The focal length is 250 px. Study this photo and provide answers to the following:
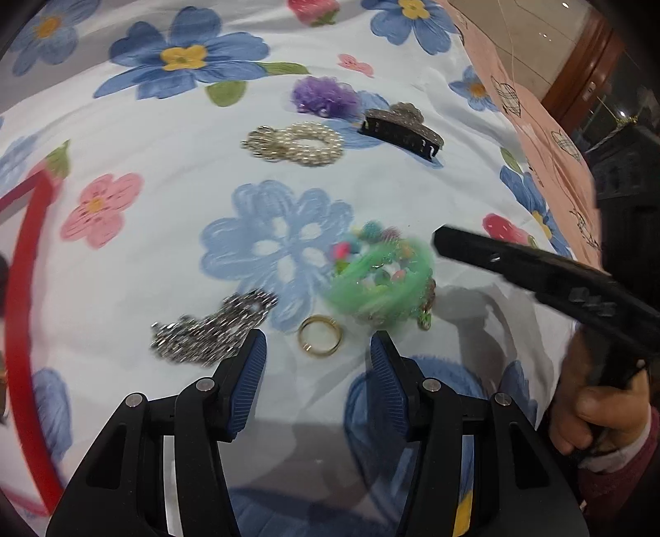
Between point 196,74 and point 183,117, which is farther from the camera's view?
point 196,74

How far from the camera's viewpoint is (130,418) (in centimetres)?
5.3

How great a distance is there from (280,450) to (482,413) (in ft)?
0.290

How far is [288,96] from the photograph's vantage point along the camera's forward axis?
0.260 m

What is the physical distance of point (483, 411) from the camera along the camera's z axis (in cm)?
6.4

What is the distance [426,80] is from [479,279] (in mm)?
494

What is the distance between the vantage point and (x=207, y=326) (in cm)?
12.9

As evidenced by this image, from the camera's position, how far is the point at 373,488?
90 mm

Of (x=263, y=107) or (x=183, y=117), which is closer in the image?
(x=183, y=117)

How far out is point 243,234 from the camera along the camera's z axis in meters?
0.160

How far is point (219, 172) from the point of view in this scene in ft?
0.583

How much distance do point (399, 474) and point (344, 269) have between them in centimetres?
12.7

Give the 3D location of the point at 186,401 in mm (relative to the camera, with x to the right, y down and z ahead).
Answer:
(-42, 41, 65)

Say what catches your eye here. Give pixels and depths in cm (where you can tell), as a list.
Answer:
- gold ring [319, 333]
- pearl bracelet [297, 143]
- flowered bedsheet [136, 136]: 17.8 cm
- red hoop [24, 264]
- silver chain [210, 326]

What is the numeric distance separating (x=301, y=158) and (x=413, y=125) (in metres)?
0.142

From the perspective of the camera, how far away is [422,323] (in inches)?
5.95

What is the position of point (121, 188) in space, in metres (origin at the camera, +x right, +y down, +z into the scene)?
(-0.161, -0.069, 0.155)

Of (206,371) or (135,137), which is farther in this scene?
(135,137)
